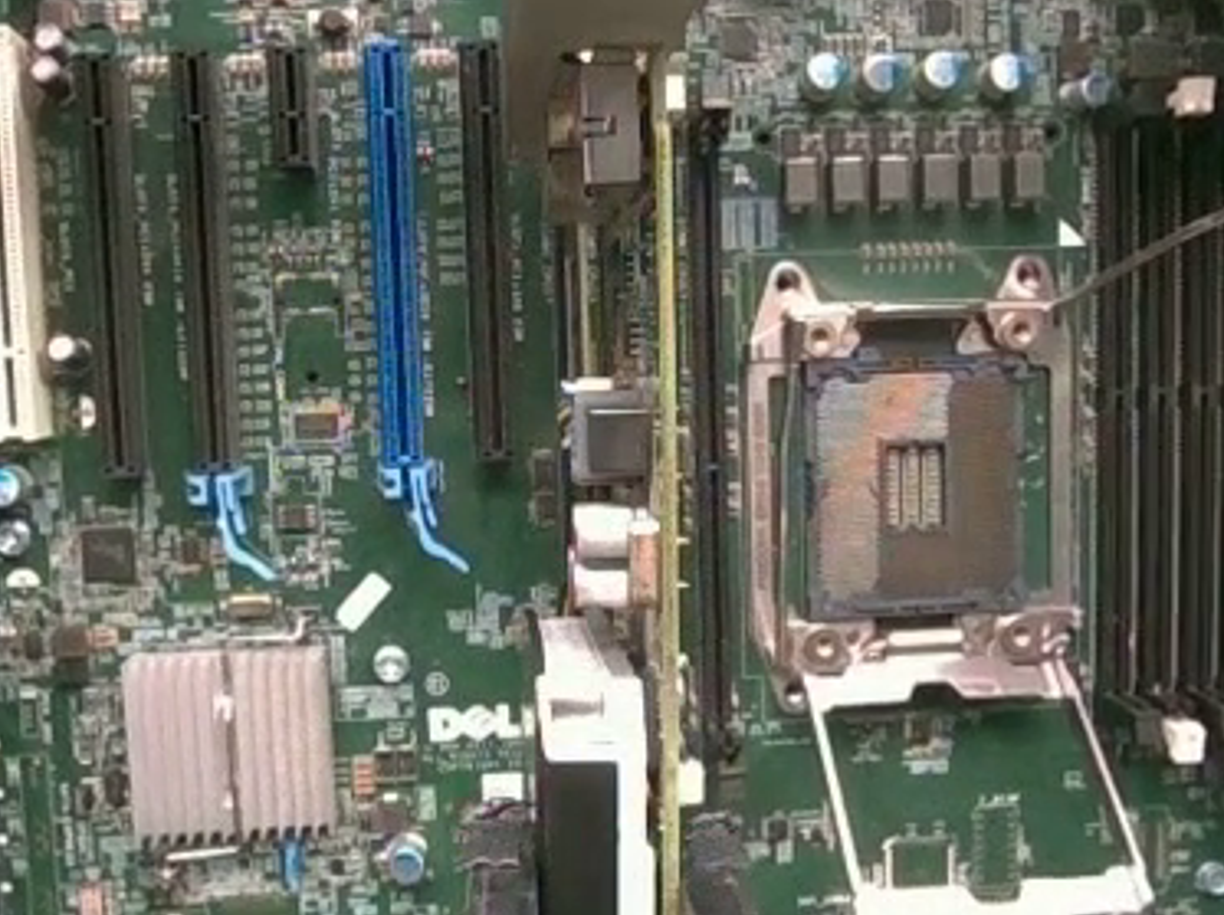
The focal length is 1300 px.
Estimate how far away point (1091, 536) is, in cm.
30.2
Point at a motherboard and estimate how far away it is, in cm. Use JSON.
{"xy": [254, 408], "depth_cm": 28.8}
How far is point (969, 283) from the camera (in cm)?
29.5
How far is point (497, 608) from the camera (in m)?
0.295
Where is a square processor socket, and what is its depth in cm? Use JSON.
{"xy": [910, 506], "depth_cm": 29.7}
